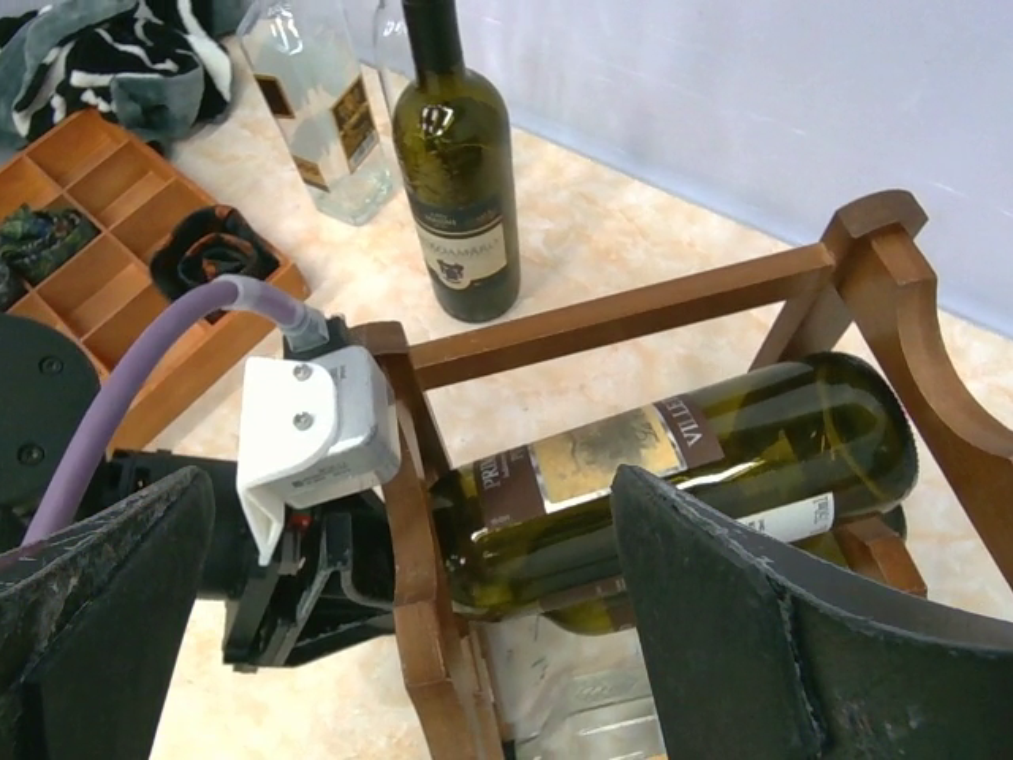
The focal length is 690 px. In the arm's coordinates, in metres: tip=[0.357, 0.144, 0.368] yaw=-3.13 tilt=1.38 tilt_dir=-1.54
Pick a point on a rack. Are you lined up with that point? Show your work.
Rack: at (857, 281)
Spot straight below the gripper: (492, 672)
Offset right in the image ≈ 0.166 m
Offset up in the image ≈ 0.116 m
Image right, in the arm's axes = (cos(yaw), sin(yaw)) = (cos(-3.13), sin(-3.13)) = (-1.000, -0.012)
Image up, in the arm's axes = (-sin(yaw), cos(yaw)) = (0.012, -1.000)
Move = offset right * image right + offset up * image up = 0.166 * (-1.000, -0.012) + 0.116 * (0.012, -1.000) = (-0.165, -0.118) m
Target = tip + move = (0.357, 0.144) + (-0.165, -0.118) = (0.192, 0.026) m
Distance to move = sqrt((-0.165)^2 + (-0.118)^2) = 0.203 m
Lined up (within 0.02 m)? 0.203 >= 0.02, so no
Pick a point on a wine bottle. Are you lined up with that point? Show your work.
Wine bottle: at (451, 117)
Spot straight below the gripper: (492, 672)
Offset right in the image ≈ 0.000 m
Offset up in the image ≈ 0.283 m
Image right, in the arm's axes = (cos(yaw), sin(yaw)) = (cos(-3.13), sin(-3.13)) = (-1.000, -0.012)
Image up, in the arm's axes = (-sin(yaw), cos(yaw)) = (0.012, -1.000)
Move = offset right * image right + offset up * image up = 0.000 * (-1.000, -0.012) + 0.283 * (0.012, -1.000) = (0.003, -0.283) m
Target = tip + move = (0.357, 0.144) + (0.003, -0.283) = (0.360, -0.139) m
Distance to move = sqrt(0.003^2 + (-0.283)^2) = 0.283 m
Lined up (within 0.02 m)? 0.283 >= 0.02, so no
